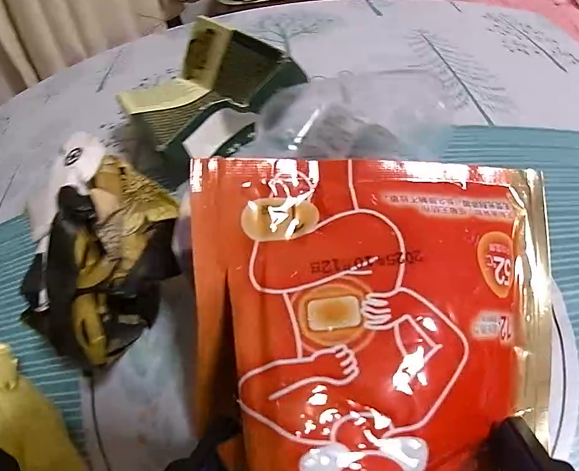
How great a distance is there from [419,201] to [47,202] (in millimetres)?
130

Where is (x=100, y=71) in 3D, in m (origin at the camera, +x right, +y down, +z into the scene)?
(-0.195, -0.171, 0.332)

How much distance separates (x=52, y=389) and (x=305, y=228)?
5.42 inches

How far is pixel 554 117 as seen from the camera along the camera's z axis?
208 millimetres

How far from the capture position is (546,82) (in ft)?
0.779

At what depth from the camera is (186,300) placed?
0.515 ft

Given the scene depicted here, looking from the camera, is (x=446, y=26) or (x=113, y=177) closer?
(x=113, y=177)

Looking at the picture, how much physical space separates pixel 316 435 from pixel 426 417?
0.029 meters

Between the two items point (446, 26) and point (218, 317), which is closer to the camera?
point (218, 317)

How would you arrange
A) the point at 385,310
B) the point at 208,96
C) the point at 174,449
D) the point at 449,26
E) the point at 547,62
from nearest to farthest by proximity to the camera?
the point at 385,310 → the point at 174,449 → the point at 208,96 → the point at 547,62 → the point at 449,26

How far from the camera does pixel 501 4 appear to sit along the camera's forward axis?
679 mm

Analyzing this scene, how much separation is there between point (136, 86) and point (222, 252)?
0.248 metres

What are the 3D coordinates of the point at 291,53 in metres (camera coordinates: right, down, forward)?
(-0.005, -0.143, 0.279)

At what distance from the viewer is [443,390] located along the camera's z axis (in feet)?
0.286

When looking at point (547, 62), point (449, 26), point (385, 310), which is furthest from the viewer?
point (449, 26)

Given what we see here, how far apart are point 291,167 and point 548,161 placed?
0.520 ft

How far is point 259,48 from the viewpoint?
0.637ft

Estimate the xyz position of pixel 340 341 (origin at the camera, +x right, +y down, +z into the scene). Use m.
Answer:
(0.012, 0.026, 0.092)

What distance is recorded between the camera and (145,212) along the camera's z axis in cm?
13.4

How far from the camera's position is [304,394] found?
3.42 inches

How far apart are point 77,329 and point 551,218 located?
21.0 centimetres

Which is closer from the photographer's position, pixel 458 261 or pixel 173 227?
pixel 458 261

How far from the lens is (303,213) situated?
0.111 m
